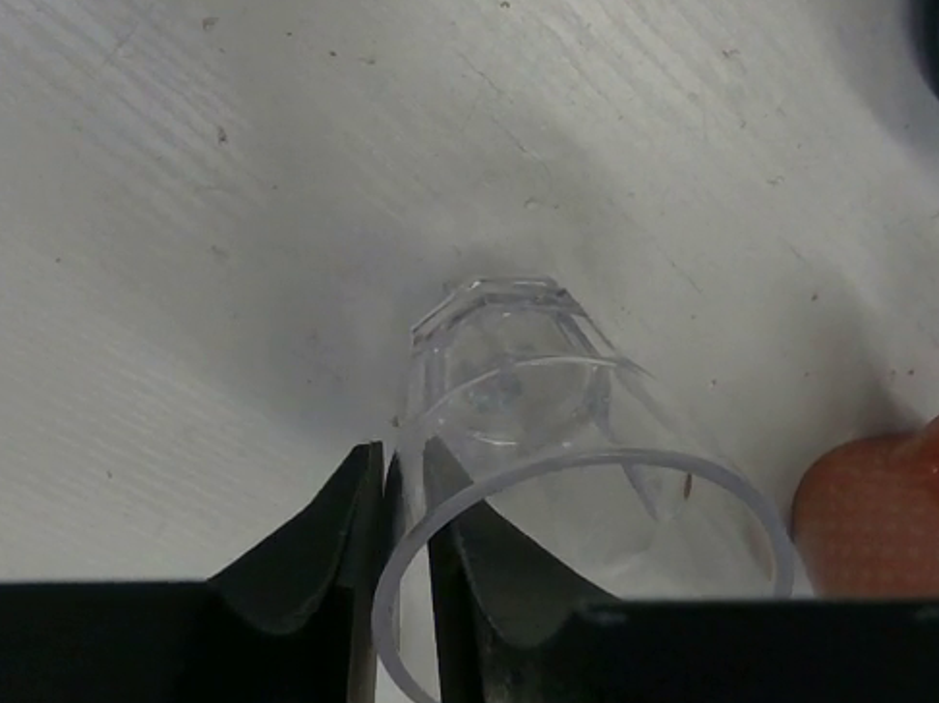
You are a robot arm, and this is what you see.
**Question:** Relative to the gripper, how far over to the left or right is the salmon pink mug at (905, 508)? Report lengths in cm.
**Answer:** The TCP must translate sideways to align with the salmon pink mug at (905, 508), by 11.0 centimetres to the right.

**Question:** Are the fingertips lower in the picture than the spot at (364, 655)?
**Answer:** No.

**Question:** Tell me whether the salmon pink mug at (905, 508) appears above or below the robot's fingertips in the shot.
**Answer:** The salmon pink mug at (905, 508) appears below the robot's fingertips in the shot.

